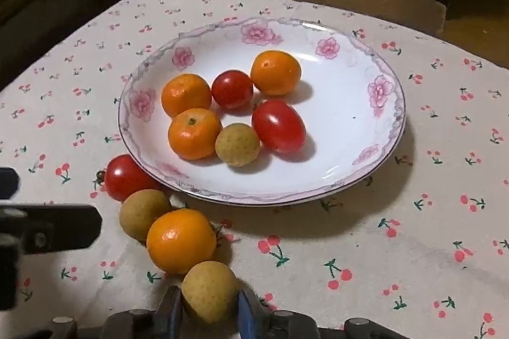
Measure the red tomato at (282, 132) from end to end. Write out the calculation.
Real span ≈ 3.6 cm
Opposite edges: (263, 101), (294, 152)
Apparent span = √((294 − 263)² + (152 − 101)²) = 60 px
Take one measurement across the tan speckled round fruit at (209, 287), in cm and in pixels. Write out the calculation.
Real span ≈ 2.7 cm
Opposite edges: (202, 322), (216, 261)
Apparent span = √((216 − 202)² + (322 − 261)²) = 63 px
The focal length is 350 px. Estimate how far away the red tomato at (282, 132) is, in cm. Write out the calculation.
Distance = focal length × real span / apparent span = 350 × 3.6 / 60 = 21.0 cm
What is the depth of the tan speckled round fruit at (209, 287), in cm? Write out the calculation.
Distance = focal length × real span / apparent span = 350 × 2.7 / 63 = 15.0 cm
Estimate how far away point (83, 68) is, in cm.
31.5
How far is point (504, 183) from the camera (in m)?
0.177
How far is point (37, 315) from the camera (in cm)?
19.0
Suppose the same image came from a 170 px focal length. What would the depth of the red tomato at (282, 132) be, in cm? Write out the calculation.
Distance = focal length × real span / apparent span = 170 × 3.6 / 60 = 10.2 cm
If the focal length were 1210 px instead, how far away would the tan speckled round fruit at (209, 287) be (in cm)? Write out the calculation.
Distance = focal length × real span / apparent span = 1210 × 2.7 / 63 = 51.9 cm
